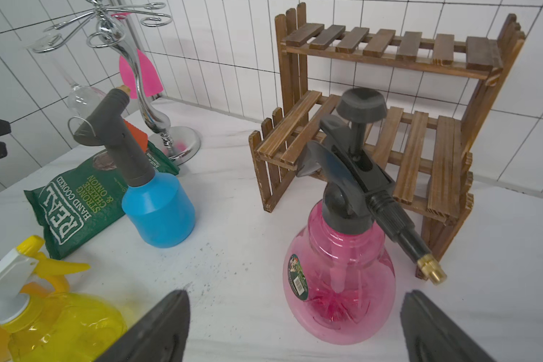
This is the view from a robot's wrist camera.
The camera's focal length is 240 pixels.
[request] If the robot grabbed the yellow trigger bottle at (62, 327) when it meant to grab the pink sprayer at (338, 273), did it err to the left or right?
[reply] Left
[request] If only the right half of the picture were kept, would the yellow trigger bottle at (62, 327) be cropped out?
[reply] Yes
